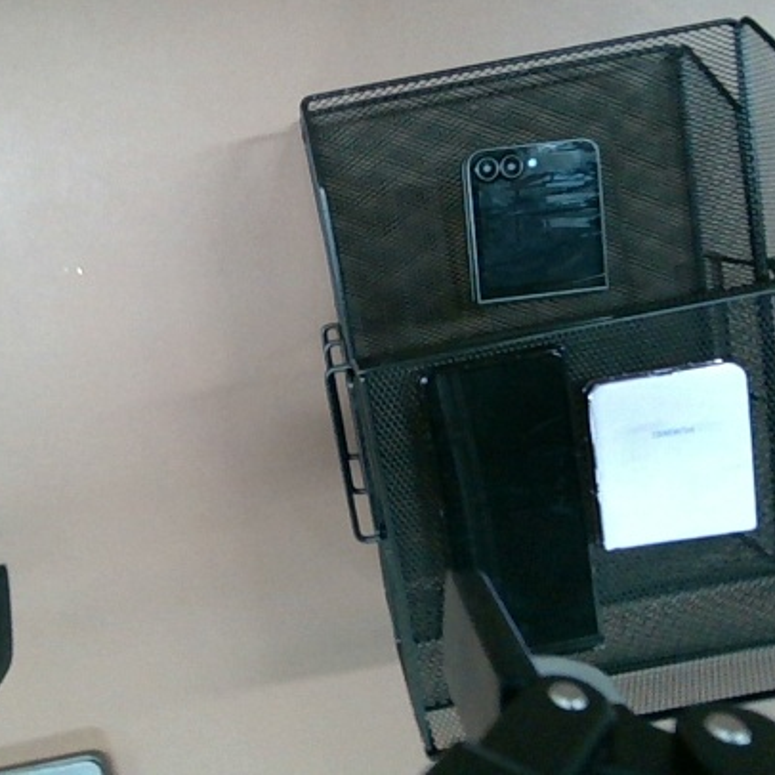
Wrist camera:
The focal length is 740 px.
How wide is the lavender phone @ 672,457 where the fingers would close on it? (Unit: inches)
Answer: 3.0
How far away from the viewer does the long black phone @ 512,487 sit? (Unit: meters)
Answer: 0.358
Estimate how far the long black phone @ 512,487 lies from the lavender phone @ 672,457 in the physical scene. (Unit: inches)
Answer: 3.1
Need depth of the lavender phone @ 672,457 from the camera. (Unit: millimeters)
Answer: 353
